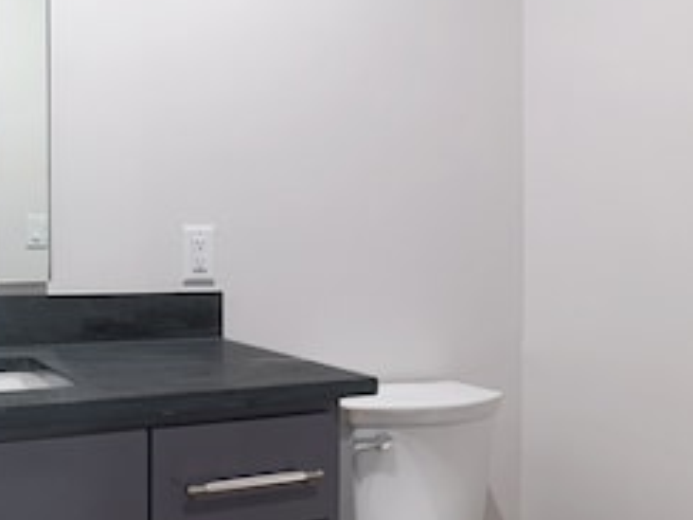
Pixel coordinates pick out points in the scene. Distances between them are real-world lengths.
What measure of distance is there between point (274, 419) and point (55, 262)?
0.65m

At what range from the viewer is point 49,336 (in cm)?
157

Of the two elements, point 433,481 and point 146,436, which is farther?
point 433,481

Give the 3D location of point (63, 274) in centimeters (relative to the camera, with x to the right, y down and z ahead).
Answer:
(-59, 3, 161)

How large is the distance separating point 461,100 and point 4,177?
3.96ft

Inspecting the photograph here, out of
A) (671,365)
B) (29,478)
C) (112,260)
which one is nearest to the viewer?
(29,478)

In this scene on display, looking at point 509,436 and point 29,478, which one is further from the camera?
point 509,436

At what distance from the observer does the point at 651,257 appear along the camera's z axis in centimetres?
204

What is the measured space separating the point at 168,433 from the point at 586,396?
4.44 ft

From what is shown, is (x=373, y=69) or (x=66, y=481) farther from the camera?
(x=373, y=69)

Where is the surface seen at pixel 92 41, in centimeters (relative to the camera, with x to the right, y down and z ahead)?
(-53, -45, 164)

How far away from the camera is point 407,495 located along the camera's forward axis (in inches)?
71.0

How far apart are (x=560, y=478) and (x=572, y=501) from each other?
2.4 inches

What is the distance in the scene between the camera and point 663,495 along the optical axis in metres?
2.01

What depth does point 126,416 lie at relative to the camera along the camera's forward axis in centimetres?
108

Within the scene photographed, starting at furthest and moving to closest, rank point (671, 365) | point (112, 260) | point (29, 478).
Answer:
1. point (671, 365)
2. point (112, 260)
3. point (29, 478)

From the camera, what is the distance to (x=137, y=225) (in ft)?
5.57

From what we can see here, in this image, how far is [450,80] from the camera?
2.20 m

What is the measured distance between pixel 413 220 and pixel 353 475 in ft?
2.23

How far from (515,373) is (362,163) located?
0.75 metres

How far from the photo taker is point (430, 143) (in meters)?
2.16

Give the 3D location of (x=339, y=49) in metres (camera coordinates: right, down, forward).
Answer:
(-0.03, -0.50, 2.00)

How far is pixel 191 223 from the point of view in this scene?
176cm
